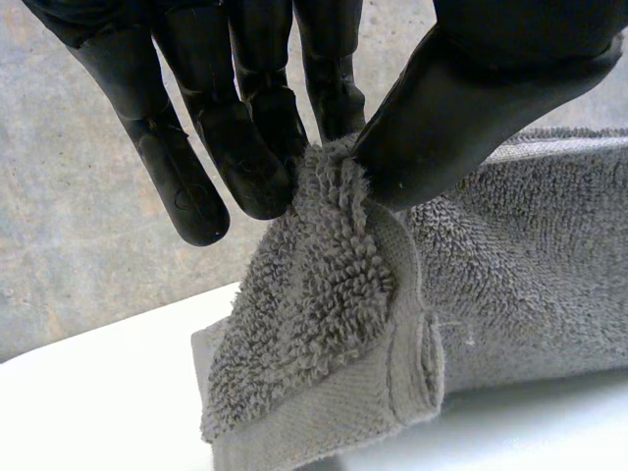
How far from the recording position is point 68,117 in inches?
19.94

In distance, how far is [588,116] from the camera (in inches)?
32.88

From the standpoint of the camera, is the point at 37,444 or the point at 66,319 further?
the point at 66,319

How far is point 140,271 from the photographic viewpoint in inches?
21.99

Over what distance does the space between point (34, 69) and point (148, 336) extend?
37.1 centimetres

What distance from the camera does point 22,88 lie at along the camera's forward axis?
0.486m

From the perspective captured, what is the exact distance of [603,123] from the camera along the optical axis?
2.801 ft

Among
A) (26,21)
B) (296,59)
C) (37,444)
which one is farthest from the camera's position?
(296,59)

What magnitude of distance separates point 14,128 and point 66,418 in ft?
1.209

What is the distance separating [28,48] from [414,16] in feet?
1.913

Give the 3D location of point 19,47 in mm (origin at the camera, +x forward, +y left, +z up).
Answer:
(481, 372, 241)

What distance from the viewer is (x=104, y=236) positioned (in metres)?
0.538

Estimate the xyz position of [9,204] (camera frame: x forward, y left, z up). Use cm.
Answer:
(49.6, 39.7, 4.4)

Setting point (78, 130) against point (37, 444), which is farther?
point (78, 130)

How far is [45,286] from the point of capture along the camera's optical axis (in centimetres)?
52.0

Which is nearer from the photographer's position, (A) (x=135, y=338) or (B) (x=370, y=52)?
(A) (x=135, y=338)

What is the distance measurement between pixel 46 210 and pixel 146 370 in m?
0.268

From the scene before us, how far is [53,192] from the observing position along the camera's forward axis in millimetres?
511

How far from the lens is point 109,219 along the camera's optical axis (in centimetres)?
53.7

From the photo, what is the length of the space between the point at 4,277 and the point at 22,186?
0.122 metres

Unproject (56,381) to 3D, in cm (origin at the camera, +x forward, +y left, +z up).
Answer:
(42.6, 28.9, -15.9)

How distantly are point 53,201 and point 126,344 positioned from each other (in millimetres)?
218

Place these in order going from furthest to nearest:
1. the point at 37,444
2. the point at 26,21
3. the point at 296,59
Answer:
the point at 296,59 → the point at 26,21 → the point at 37,444
